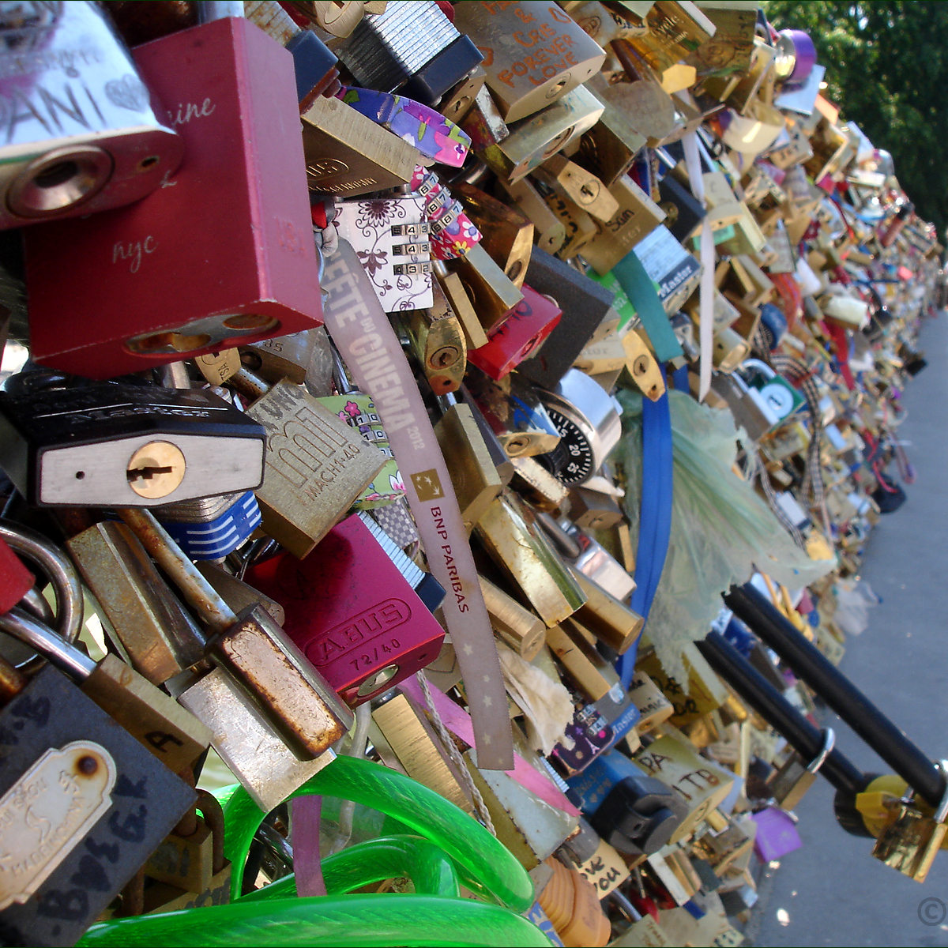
Based on this photo, what's the distance between the gold brass padlock near (916, 829) and the black padlock near (123, 445)?
Somewhere around 45.1cm.
Figure out whether the metal bar near (838, 692) or the black padlock near (123, 445) is nearer the camera.
Closer: the black padlock
